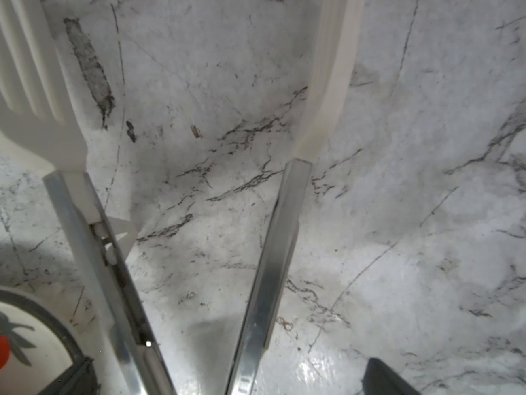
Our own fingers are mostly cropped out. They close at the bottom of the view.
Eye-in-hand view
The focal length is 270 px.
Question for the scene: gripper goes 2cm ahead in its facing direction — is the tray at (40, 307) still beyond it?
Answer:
yes
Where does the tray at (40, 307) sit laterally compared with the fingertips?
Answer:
84mm to the left
